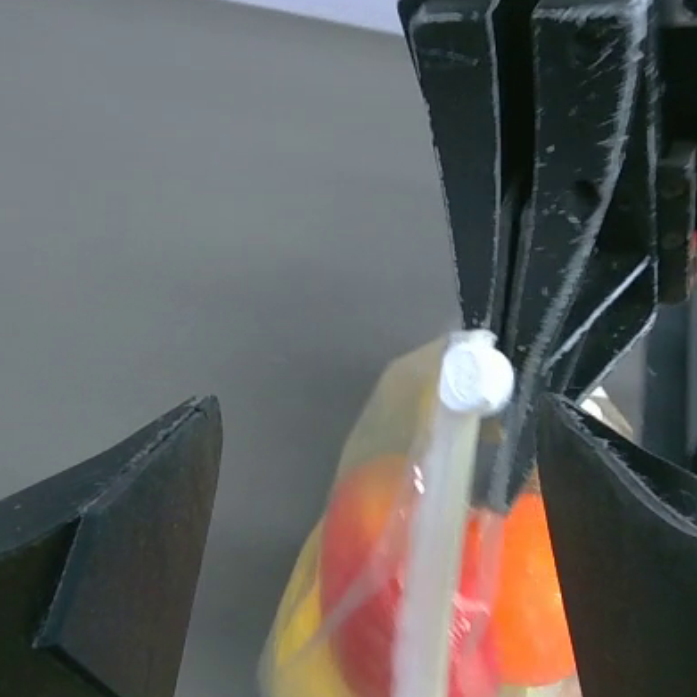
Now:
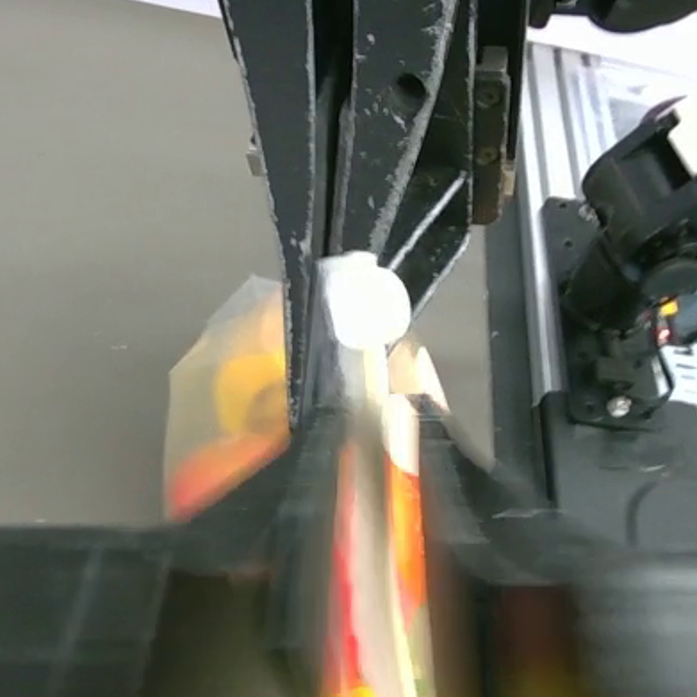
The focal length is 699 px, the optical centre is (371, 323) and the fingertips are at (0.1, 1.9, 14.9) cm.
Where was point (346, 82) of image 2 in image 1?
[528, 187]
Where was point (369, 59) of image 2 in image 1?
[549, 167]
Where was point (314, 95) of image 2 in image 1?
[500, 196]
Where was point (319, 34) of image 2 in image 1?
[506, 145]
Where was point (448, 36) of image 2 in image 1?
[623, 146]
